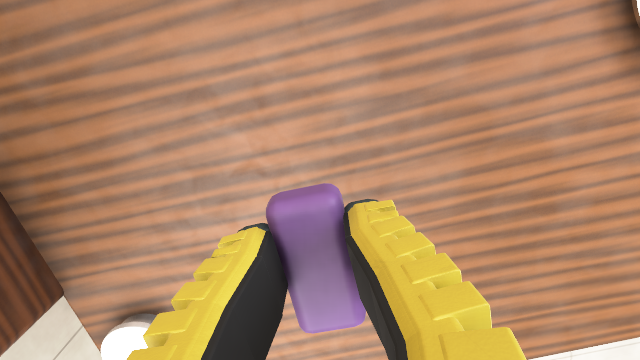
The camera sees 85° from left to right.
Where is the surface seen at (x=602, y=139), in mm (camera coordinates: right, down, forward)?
(300, -43, 373)

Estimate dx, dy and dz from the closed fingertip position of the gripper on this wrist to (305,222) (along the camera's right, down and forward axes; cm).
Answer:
(-0.3, -1.2, -0.9)

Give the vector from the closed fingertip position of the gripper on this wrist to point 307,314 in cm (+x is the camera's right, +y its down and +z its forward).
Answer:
(-0.3, 2.7, 0.6)

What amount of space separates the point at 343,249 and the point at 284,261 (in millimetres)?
23

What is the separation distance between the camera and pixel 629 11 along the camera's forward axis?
1.084ft

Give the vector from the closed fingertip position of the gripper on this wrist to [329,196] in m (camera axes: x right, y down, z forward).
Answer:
(0.006, -0.022, -0.010)

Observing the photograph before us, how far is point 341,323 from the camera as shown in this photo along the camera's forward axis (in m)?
0.145

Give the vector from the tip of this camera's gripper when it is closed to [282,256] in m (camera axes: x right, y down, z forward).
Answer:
(-0.012, 0.002, -0.003)

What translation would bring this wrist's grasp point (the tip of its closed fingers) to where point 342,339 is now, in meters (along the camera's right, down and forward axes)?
(0.032, 0.184, 0.329)

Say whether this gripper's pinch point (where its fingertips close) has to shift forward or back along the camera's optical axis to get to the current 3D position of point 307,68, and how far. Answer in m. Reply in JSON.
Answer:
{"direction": "forward", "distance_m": 0.209}

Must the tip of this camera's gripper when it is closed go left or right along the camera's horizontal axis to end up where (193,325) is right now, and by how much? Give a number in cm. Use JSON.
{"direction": "left", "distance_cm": 3.0}

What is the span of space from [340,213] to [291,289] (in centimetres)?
3.8

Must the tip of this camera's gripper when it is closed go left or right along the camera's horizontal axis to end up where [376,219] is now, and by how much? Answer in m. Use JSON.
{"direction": "right", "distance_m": 0.021}

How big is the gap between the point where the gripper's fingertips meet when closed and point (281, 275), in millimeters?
16

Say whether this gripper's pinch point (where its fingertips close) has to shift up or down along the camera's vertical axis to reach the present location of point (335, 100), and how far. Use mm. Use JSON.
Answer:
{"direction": "up", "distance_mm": 109}

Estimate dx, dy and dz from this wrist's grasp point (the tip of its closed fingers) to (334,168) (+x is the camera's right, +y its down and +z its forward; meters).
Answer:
(0.018, -0.040, 0.246)

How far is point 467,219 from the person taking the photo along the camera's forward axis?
1.331ft

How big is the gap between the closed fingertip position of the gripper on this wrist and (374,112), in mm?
252

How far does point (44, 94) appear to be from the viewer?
35.4 cm

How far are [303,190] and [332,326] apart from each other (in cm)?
5.9
